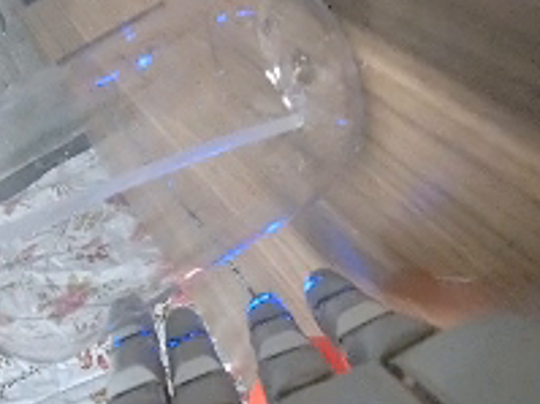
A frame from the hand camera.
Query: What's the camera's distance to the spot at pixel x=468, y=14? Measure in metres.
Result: It's about 0.117 m away.
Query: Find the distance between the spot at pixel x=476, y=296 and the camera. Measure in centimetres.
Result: That's 15.8 cm.
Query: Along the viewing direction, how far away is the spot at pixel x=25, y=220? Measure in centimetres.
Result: About 12.9 cm from the camera.
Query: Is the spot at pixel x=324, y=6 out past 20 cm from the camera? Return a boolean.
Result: false
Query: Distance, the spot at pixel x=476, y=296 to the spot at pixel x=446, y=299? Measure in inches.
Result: That's roughly 0.6 in.
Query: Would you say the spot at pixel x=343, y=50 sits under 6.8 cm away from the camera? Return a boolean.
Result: false
